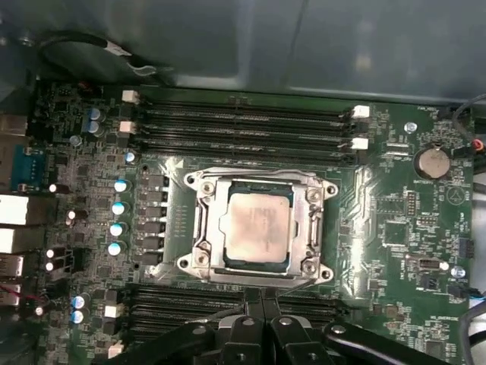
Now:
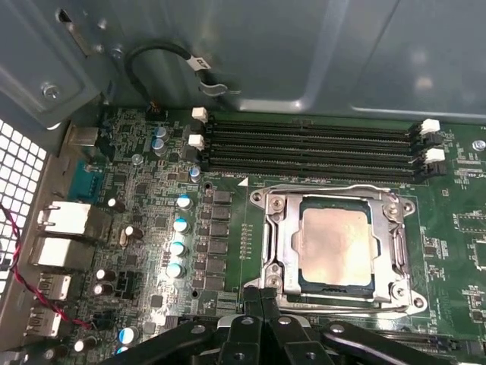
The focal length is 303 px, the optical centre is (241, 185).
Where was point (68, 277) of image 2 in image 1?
[21, 258]
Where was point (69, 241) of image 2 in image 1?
[13, 230]
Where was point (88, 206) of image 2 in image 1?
[26, 199]
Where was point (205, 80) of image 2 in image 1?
[131, 61]
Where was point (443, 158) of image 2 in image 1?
[366, 146]
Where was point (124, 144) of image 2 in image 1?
[61, 123]
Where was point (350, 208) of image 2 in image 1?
[275, 192]
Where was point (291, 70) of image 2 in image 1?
[216, 56]
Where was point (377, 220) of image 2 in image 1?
[298, 205]
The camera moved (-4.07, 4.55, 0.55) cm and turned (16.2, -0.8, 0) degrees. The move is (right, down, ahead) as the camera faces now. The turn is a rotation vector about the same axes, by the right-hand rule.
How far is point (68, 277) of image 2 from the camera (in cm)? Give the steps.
Match in image 1: (21, 258)
Lens distortion: small
With the camera's turn undone = (21, 258) rotated by (-16.2, 0.8, 0) degrees = (2, 357)
Disparity in y = 357 - 277 = 80 px
Pixels from centre = 357 - 185 = 172 px
Depth = (focal length * move down - pixels from centre * move ahead) / disparity = (303 * 4.55 - 172 * 0.55) / 80 = (1378.65 - 94.6) / 80 = 1284.05 / 80 = 16.1 cm
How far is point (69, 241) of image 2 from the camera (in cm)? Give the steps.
Match in image 1: (13, 230)
Lens distortion: small
With the camera's turn undone = (13, 230) rotated by (-16.2, 0.8, 0) degrees = (0, 323)
Disparity in y = 323 - 241 = 82 px
Pixels from centre = 323 - 185 = 138 px
Depth = (focal length * move down - pixels from centre * move ahead) / disparity = (303 * 4.55 - 138 * 0.55) / 82 = (1378.65 - 75.9) / 82 = 1302.75 / 82 = 15.9 cm
